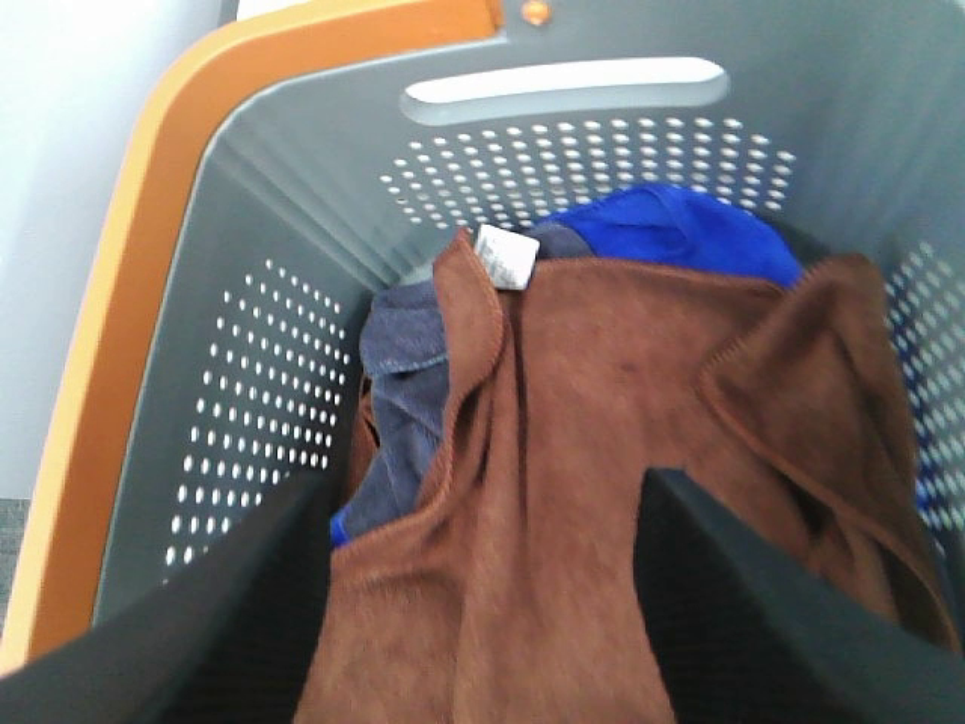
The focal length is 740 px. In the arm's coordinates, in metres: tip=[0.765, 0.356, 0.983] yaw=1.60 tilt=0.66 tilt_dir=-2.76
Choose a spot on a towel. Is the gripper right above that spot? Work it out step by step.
Towel: pixel (605, 498)
Going straight down, the gripper lands at: (580, 521)
Error right in the picture ≈ 0.009 m
Error up in the picture ≈ 0.009 m
Picture right, in the arm's axes = (cos(yaw), sin(yaw)) = (cos(1.60), sin(1.60)) = (-0.029, 1.000)
Picture up, in the arm's axes = (-sin(yaw), cos(yaw)) = (-1.000, -0.029)
Move = error right × picture right + error up × picture up = 0.009 × (-0.029, 1.000) + 0.009 × (-1.000, -0.029) = (-0.009, 0.009) m
Target = tip + move = (0.765, 0.356) + (-0.009, 0.009) = (0.756, 0.365) m
Length of the move = √((-0.009)² + 0.009²) = 0.013 m
Lined up (within 0.02 m)? 0.013 < 0.02, so yes
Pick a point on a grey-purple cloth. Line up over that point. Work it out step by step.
Grey-purple cloth: pixel (409, 376)
Going straight down, the gripper lands at: (580, 521)
Error right in the picture ≈ -0.076 m
Error up in the picture ≈ 0.061 m
Picture right, in the arm's axes = (cos(yaw), sin(yaw)) = (cos(1.60), sin(1.60)) = (-0.029, 1.000)
Picture up, in the arm's axes = (-sin(yaw), cos(yaw)) = (-1.000, -0.029)
Move = error right × picture right + error up × picture up = -0.076 × (-0.029, 1.000) + 0.061 × (-1.000, -0.029) = (-0.059, -0.078) m
Target = tip + move = (0.765, 0.356) + (-0.059, -0.078) = (0.706, 0.278) m
Length of the move = √((-0.059)² + (-0.078)²) = 0.098 m
Lined up to begin with (within 0.02 m)? 0.098 ≥ 0.02, so no
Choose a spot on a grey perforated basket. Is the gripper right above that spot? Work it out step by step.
Grey perforated basket: pixel (270, 302)
Going straight down, the gripper lands at: (580, 521)
Error right in the picture ≈ -0.125 m
Error up in the picture ≈ 0.087 m
Picture right, in the arm's axes = (cos(yaw), sin(yaw)) = (cos(1.60), sin(1.60)) = (-0.029, 1.000)
Picture up, in the arm's axes = (-sin(yaw), cos(yaw)) = (-1.000, -0.029)
Move = error right × picture right + error up × picture up = -0.125 × (-0.029, 1.000) + 0.087 × (-1.000, -0.029) = (-0.083, -0.128) m
Target = tip + move = (0.765, 0.356) + (-0.083, -0.128) = (0.682, 0.228) m
Length of the move = √((-0.083)² + (-0.128)²) = 0.153 m
Lined up (within 0.02 m)? 0.153 ≥ 0.02, so no
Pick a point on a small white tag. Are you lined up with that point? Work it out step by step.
Small white tag: pixel (507, 257)
Going straight down, the gripper lands at: (580, 521)
Error right in the picture ≈ -0.032 m
Error up in the picture ≈ 0.112 m
Picture right, in the arm's axes = (cos(yaw), sin(yaw)) = (cos(1.60), sin(1.60)) = (-0.029, 1.000)
Picture up, in the arm's axes = (-sin(yaw), cos(yaw)) = (-1.000, -0.029)
Move = error right × picture right + error up × picture up = -0.032 × (-0.029, 1.000) + 0.112 × (-1.000, -0.029) = (-0.111, -0.035) m
Target = tip + move = (0.765, 0.356) + (-0.111, -0.035) = (0.654, 0.321) m
Length of the move = √((-0.111)² + (-0.035)²) = 0.116 m
Lined up (within 0.02 m)? 0.116 ≥ 0.02, so no
